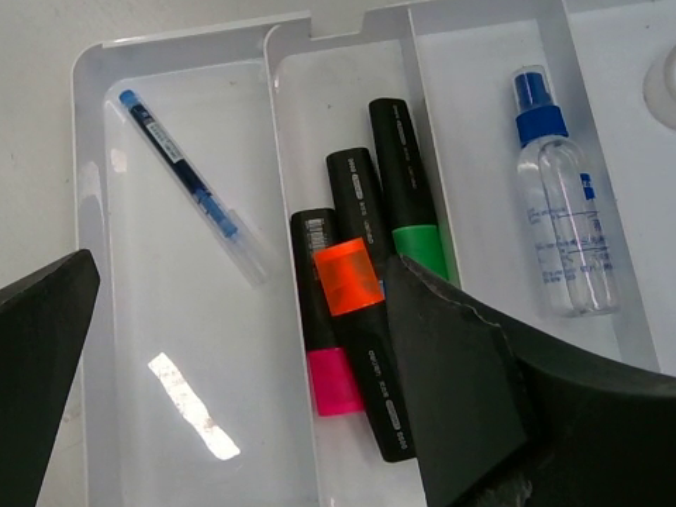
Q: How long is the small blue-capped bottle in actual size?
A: About 12.9 cm.
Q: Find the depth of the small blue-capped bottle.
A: About 27.4 cm.
